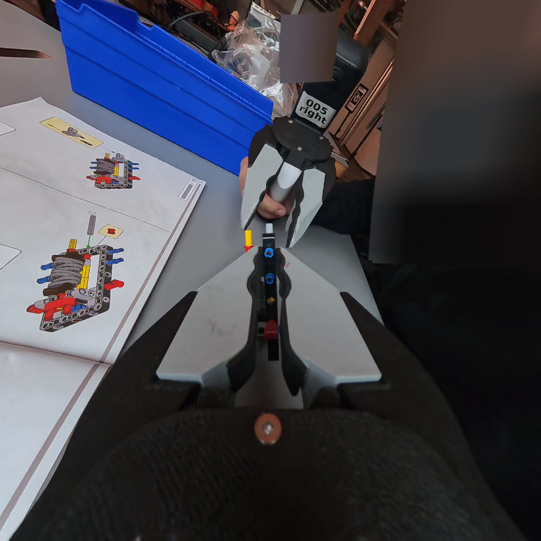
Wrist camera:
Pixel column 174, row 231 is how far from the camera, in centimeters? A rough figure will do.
23 centimeters

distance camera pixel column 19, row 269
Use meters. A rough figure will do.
0.14 meters

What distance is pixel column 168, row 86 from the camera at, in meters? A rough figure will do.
0.31 meters

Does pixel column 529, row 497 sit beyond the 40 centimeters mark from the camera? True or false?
false

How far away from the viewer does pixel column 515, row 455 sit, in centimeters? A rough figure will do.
19 centimeters

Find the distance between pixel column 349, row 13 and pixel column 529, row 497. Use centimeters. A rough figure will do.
643 centimeters

